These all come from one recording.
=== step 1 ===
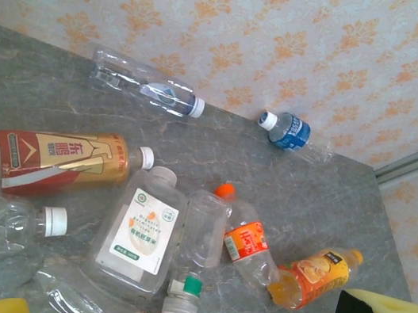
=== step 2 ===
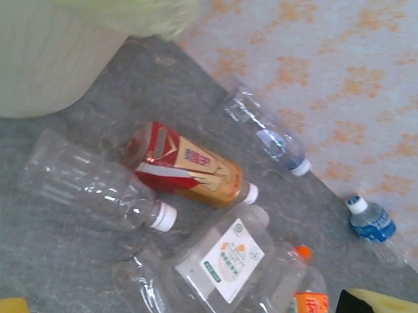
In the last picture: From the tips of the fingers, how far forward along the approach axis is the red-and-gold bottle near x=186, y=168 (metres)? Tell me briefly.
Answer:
Close to 0.26 m.
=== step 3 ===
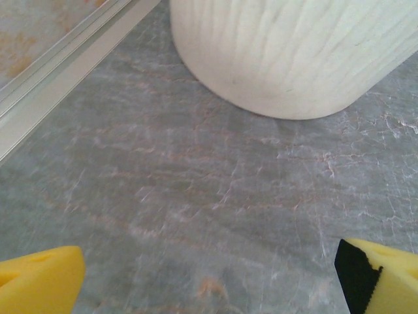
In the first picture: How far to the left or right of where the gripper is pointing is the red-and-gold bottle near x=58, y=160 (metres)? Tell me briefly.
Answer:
Probably 0.13 m left.
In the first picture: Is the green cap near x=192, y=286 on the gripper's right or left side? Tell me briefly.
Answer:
Right!
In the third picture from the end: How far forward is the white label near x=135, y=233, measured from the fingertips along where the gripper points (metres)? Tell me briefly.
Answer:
That'd be 0.23 m.
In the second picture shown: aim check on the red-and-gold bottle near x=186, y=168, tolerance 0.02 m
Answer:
no
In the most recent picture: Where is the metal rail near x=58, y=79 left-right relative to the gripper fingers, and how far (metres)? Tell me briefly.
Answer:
Approximately 0.13 m left.
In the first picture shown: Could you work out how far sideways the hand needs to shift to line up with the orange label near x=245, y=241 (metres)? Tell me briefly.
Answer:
Around 0.09 m right.
